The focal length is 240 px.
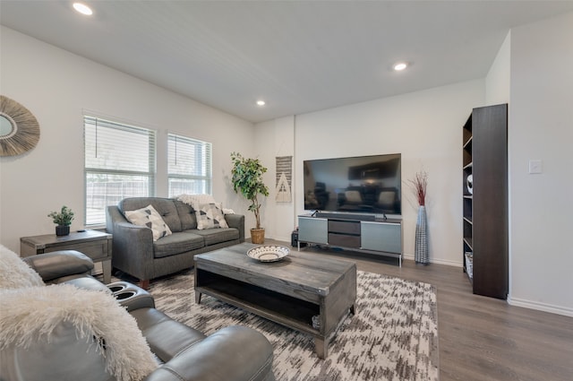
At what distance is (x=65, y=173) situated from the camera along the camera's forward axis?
101 inches

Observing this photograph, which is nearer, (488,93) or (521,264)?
(521,264)

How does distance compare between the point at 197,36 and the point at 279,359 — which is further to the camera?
the point at 197,36

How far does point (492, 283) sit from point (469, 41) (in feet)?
7.70

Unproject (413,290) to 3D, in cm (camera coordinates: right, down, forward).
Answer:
(130, 102, 242)

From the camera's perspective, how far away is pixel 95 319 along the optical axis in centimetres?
52

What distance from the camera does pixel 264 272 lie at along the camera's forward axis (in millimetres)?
1708

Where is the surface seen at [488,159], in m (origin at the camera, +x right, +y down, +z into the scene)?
(1.90, -0.30, 2.23)

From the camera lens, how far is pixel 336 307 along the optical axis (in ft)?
5.23

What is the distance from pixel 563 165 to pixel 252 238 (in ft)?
13.7

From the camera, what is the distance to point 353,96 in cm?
370

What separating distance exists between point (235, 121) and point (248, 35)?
258 centimetres

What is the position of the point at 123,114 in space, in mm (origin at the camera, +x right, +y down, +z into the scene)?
(-2100, -978, 3041)

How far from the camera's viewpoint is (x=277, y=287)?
1.65 meters

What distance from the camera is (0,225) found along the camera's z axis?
2.19 metres

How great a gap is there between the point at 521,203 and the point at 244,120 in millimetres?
4426

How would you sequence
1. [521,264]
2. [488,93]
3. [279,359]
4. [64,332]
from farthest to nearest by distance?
[488,93] → [521,264] → [279,359] → [64,332]

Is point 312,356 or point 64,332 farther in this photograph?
point 312,356

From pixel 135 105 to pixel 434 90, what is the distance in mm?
4142

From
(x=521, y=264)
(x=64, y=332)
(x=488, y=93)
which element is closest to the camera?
(x=64, y=332)

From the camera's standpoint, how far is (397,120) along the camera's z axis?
3660 mm

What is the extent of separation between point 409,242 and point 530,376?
2285 millimetres

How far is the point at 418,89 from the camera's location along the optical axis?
11.2ft
